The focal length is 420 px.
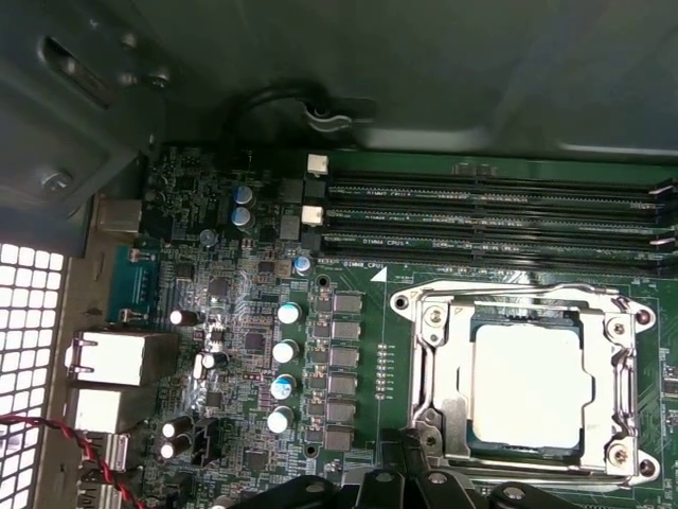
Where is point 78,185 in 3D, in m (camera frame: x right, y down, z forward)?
(-0.075, -0.021, 0.121)

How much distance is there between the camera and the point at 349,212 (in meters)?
0.175

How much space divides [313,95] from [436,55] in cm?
4.5

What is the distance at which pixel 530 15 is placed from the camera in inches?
4.01

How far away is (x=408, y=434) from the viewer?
0.148m

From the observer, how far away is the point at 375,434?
0.538ft

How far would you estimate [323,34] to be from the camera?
0.115 m

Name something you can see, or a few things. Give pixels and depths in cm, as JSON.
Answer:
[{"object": "cpu cover", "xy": [445, 351], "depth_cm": 16.1}, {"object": "motherboard", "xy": [255, 319], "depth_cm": 17.3}]

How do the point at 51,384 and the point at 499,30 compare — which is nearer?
the point at 499,30

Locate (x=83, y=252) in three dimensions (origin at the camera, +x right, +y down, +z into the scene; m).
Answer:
(-0.091, -0.002, 0.149)

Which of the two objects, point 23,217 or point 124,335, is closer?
point 23,217

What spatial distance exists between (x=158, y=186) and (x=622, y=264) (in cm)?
19.4

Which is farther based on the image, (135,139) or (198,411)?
(198,411)

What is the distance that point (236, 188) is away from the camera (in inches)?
6.85

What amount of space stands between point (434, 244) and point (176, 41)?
0.115 meters

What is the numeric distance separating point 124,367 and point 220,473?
2.31 inches

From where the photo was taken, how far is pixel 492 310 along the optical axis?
16.4 cm

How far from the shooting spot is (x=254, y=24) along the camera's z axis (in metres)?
0.113
